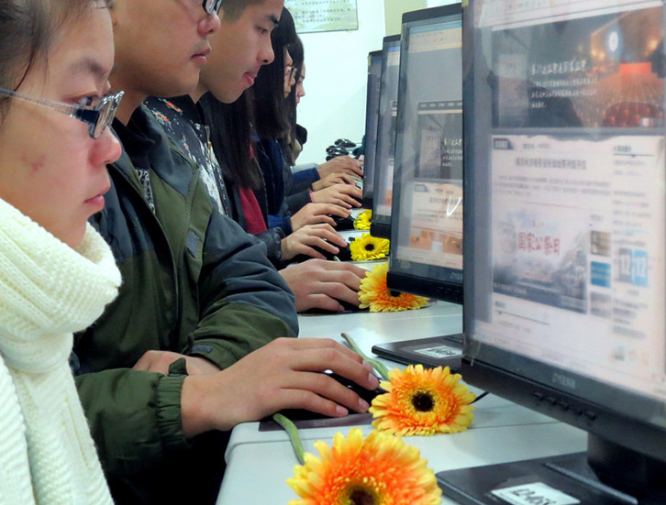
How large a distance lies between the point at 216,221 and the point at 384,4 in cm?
383

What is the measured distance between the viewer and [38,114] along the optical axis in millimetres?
788

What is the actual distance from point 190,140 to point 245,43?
31 centimetres

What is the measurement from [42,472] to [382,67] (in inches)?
59.1

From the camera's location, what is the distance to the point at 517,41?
71cm

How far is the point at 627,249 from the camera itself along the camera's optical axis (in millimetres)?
599

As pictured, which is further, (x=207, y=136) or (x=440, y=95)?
(x=207, y=136)

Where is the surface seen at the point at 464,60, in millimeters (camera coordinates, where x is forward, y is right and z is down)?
(793, 131, -191)

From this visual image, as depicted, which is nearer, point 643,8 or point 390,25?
point 643,8

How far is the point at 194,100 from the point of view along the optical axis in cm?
213

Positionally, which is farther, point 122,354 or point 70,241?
point 122,354

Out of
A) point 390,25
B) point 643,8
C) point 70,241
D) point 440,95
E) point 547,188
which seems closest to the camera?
point 643,8

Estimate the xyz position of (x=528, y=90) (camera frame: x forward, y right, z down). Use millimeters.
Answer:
(701, 171, -142)

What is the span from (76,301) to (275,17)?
1428 millimetres

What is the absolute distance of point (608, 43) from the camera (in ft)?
2.00

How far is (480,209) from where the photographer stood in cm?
78

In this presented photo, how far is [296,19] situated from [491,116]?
179 inches

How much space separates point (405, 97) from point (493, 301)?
1.94 feet

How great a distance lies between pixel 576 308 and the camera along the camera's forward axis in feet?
2.15

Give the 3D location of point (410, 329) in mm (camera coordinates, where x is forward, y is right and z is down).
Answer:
(1353, 130, 130)

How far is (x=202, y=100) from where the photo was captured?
2.40m

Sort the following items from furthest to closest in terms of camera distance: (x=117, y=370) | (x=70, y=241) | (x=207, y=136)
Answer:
(x=207, y=136) → (x=117, y=370) → (x=70, y=241)

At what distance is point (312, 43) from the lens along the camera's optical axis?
5.05m
